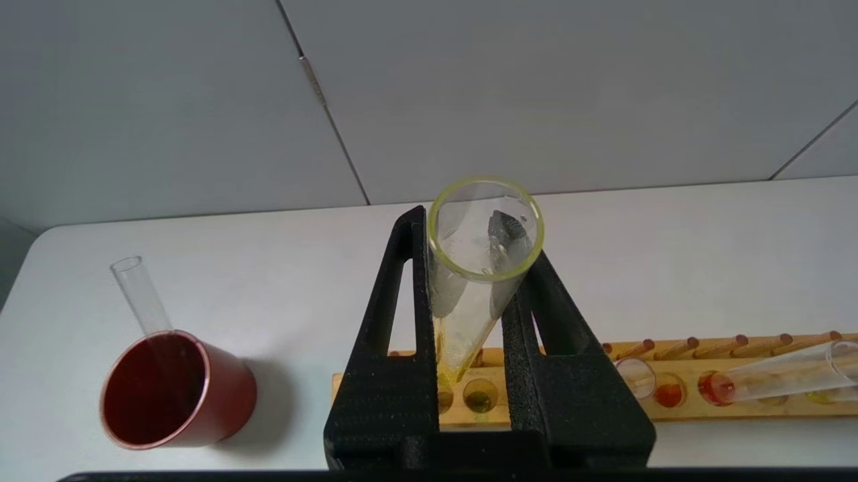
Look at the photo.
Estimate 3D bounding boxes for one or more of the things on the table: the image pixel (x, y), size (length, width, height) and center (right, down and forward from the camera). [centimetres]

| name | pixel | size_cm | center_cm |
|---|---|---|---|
| red cup | [173, 388] | [8.4, 7.8, 9.4] | [-19.1, 12.5, 34.9] |

